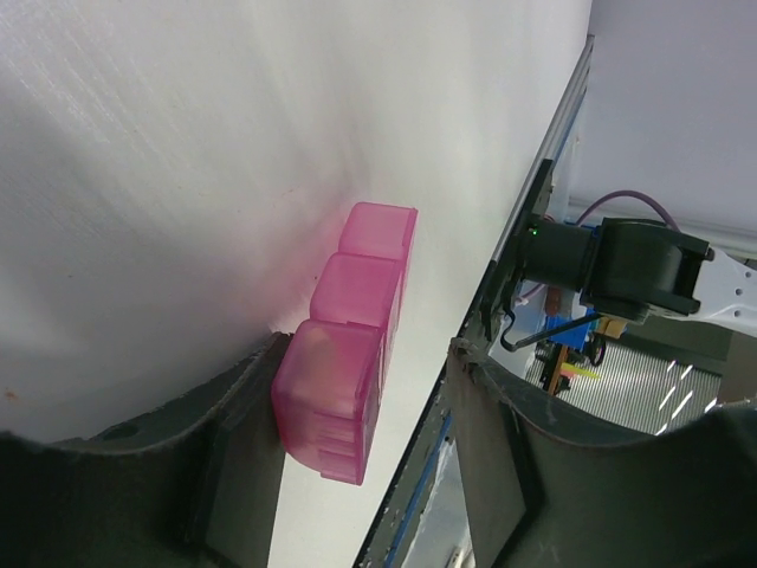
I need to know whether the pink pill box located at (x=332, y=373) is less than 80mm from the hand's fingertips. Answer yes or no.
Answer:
Yes
